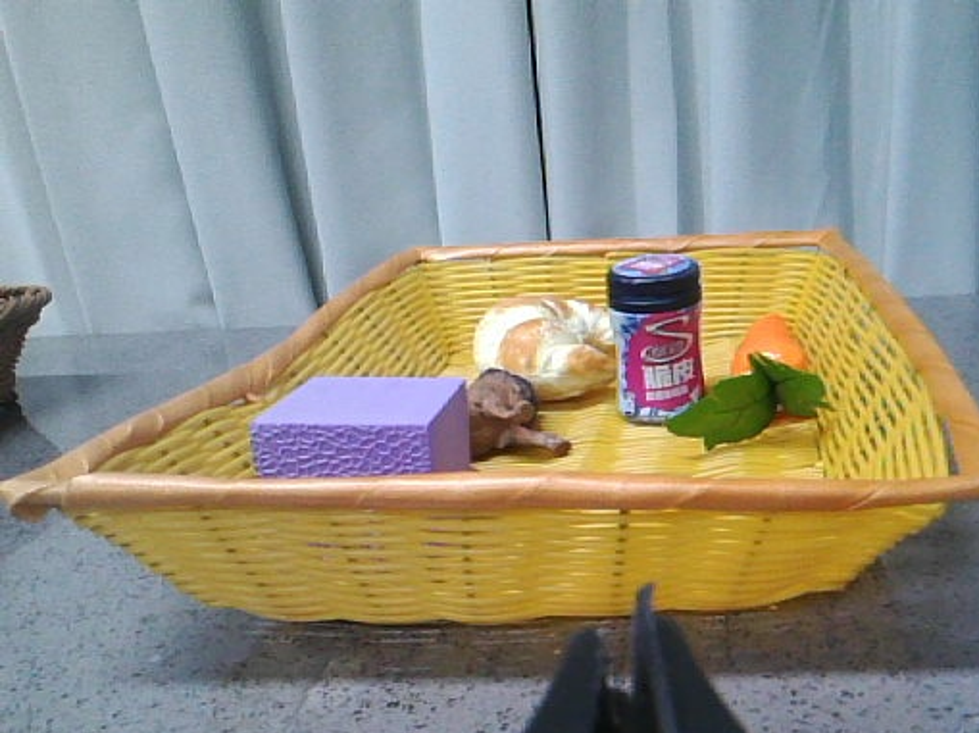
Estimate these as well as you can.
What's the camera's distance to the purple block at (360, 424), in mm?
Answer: 312 millimeters from the camera.
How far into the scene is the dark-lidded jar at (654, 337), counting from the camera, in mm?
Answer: It's roughly 467 millimeters from the lens.
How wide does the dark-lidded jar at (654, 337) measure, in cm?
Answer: About 4.3 centimeters across.
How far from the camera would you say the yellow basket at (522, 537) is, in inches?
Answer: Looks like 10.7 inches.
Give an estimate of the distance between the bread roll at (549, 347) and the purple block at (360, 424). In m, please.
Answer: They're about 0.203 meters apart.
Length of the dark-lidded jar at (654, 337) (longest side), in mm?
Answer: I'd guess 86 millimeters.
